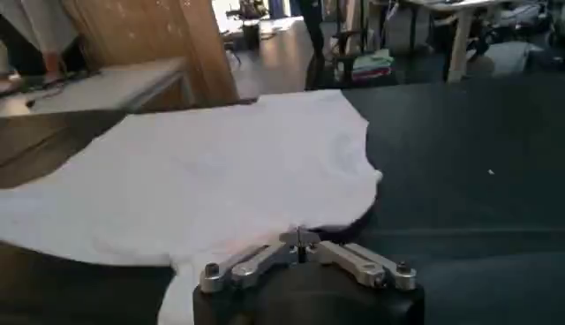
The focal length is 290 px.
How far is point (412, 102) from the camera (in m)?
0.589
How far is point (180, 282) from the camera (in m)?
0.300
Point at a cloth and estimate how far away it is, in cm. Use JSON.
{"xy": [195, 182], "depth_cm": 46.3}
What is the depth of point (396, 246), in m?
0.309
